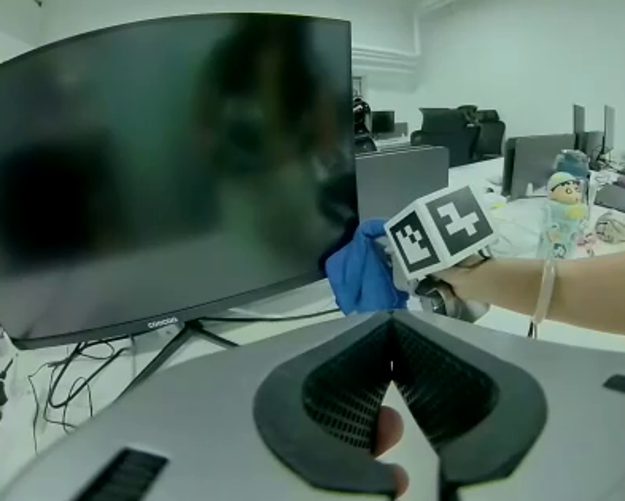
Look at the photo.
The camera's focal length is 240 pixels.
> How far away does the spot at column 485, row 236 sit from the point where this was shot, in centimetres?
17.2 cm
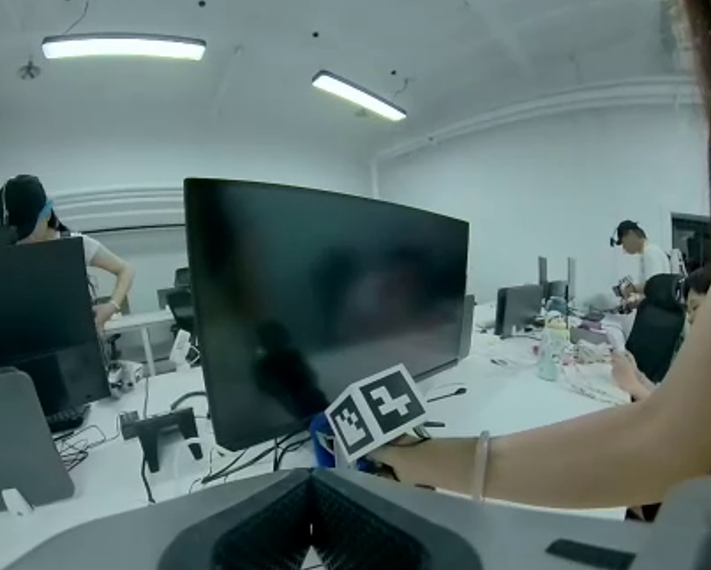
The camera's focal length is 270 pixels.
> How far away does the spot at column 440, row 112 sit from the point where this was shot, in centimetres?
336.3 cm
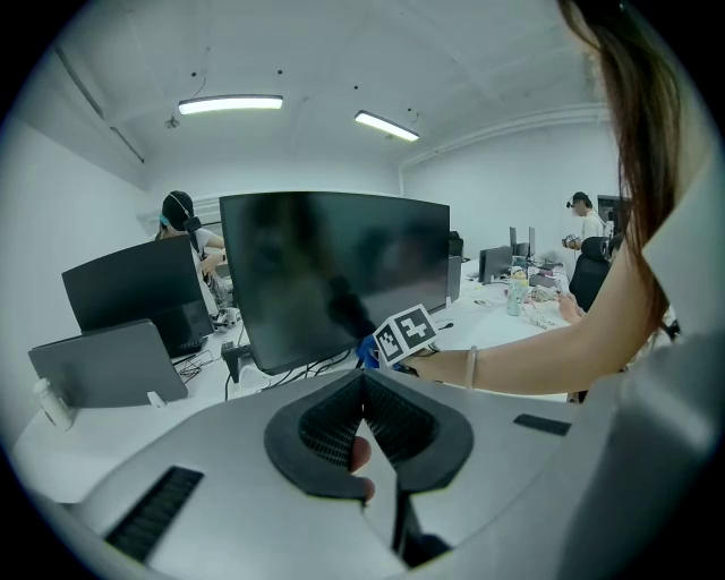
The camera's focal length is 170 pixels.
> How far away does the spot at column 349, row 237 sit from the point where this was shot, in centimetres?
34.8 cm
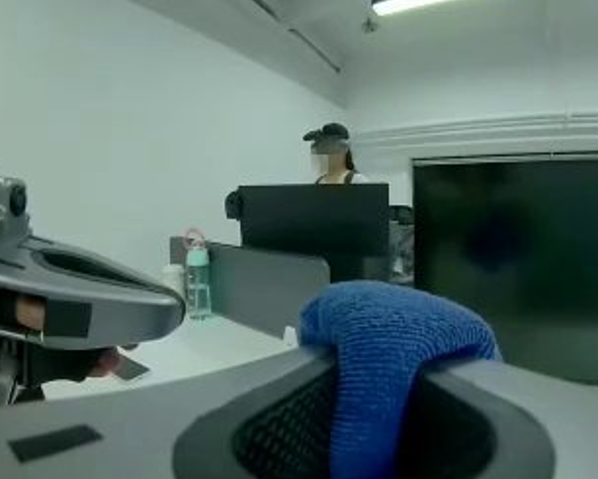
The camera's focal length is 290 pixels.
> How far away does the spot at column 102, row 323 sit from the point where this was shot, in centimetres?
14.6 cm
